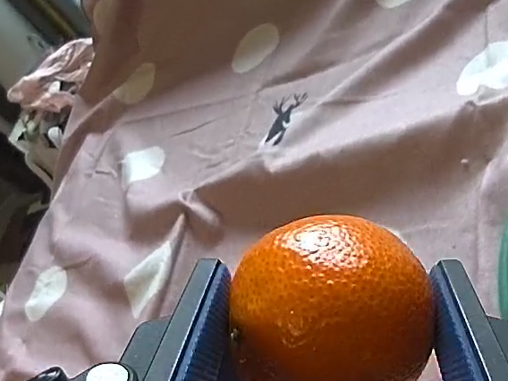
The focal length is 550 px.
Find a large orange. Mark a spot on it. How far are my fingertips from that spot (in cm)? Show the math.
Where the fingertips would meet: at (338, 284), depth ≈ 12.9 cm
Large orange: at (331, 317), depth ≈ 9.6 cm
Forward = object depth − fingertip depth = 9.6 − 12.9 = -3.3 cm
Right of the fingertips ≈ -0.1 cm
Down from the fingertips ≈ -0.3 cm
Distance = √(forward² + right² + down²) = √((-3.3)² + (-0.1)² + (-0.3)²) = 3.3 cm
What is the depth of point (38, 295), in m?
0.527
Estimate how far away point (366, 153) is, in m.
0.377
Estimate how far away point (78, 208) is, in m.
0.599
